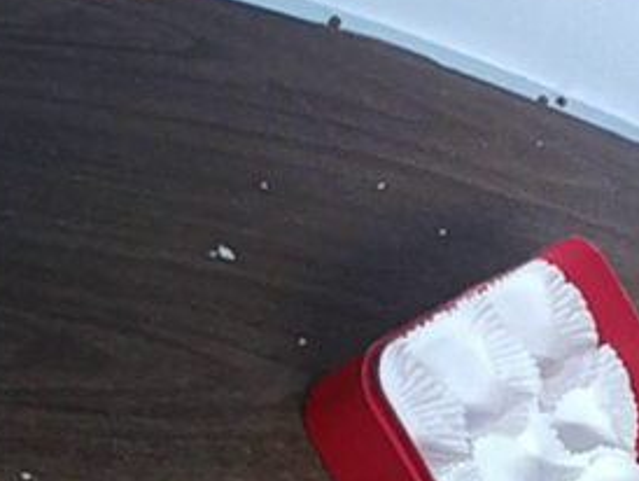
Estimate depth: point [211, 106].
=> 41.0 cm.
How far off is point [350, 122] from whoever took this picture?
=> It's roughly 45.3 cm from the lens.
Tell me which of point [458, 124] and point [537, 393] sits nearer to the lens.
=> Point [537, 393] is closer to the camera.
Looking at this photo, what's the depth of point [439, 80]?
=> Its depth is about 51.4 cm.
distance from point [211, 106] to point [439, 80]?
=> Best guess: 17.6 cm.
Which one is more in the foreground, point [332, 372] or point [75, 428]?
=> Point [75, 428] is nearer.
